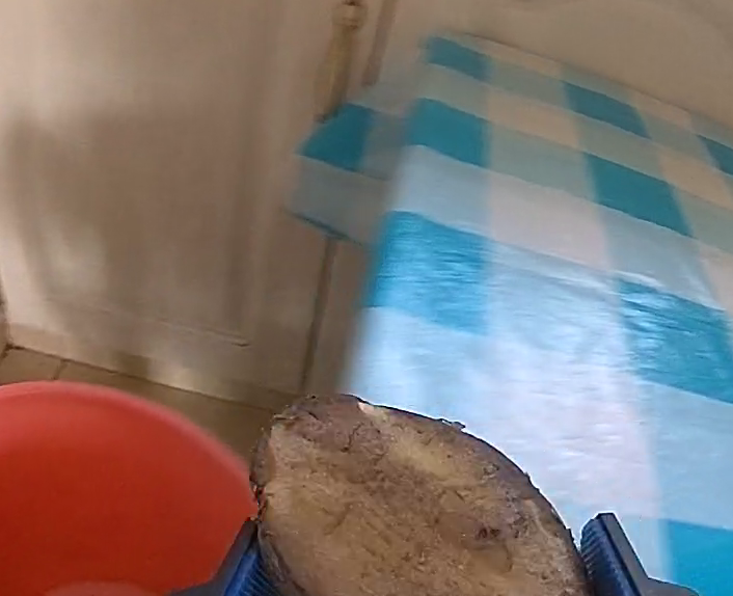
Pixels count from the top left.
[request] depth of the red bin seen at <4, 521>
Measure in cm. Answer in JSON.
[reply] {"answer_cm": 27.1}
[request] Farther one, the checked tablecloth seen at <701, 335> or the spot at <353, 30>? Answer in JSON.
[reply] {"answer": "spot at <353, 30>"}
[request] What depth would a depth sensor at the camera report for the spot at <262, 371>? Measure in cm. Answer in JSON.
[reply] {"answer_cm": 75.6}
[request] Estimate how far from the lens the spot at <51, 130> is. Measure in cm. Answer in JSON.
[reply] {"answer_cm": 56.0}
